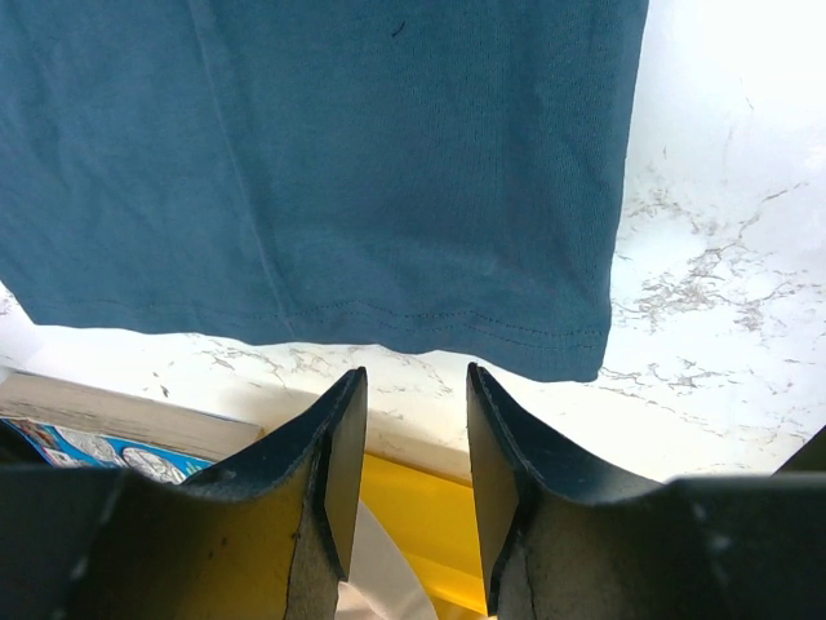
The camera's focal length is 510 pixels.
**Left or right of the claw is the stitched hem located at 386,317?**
Left.

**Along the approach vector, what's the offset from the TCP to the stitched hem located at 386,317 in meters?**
Approximately 0.053 meters.

